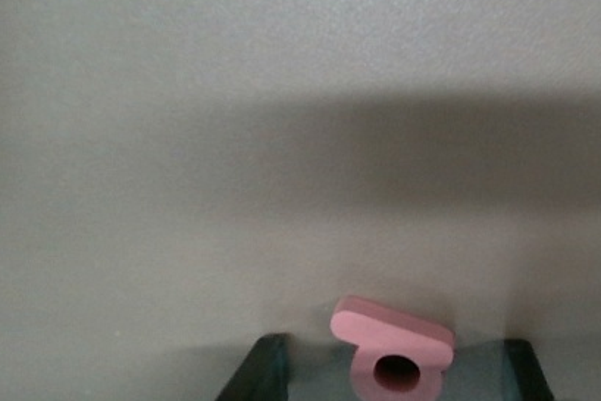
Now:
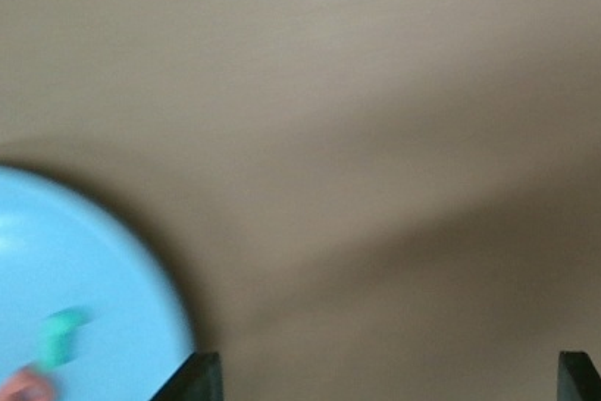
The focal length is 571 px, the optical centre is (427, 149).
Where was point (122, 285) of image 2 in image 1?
out of view
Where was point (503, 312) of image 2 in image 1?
[472, 245]
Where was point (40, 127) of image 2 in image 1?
out of view
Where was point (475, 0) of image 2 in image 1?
out of view
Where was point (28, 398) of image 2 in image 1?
out of view
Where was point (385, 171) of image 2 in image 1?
out of view
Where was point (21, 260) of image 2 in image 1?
out of view
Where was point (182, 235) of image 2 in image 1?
out of view
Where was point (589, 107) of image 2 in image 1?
out of view
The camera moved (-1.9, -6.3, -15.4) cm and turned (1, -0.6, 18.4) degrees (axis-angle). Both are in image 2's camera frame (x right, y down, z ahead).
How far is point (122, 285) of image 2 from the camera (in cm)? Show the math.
In image 1: out of view, so can't triangulate
Estimated depth ≈ 28.2 cm
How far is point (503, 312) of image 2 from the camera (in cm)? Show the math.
In image 1: (472, 245)
Lens distortion: small
With the camera's turn undone = (472, 245) rotated by (-1, 0.6, -18.4) degrees = (508, 235)
Disparity in y = 235 − 312 = -77 px
Pixels from centre = 235 − 149 = 86 px
Depth = (focal length × move down − pixels from centre × move ahead) / disparity = (571 × (-6.3) − 86 × (-15.4)) / (-77) = (-3597.3 − (-1324.4)) / (-77) = -2272.9 / (-77) = 29.5 cm
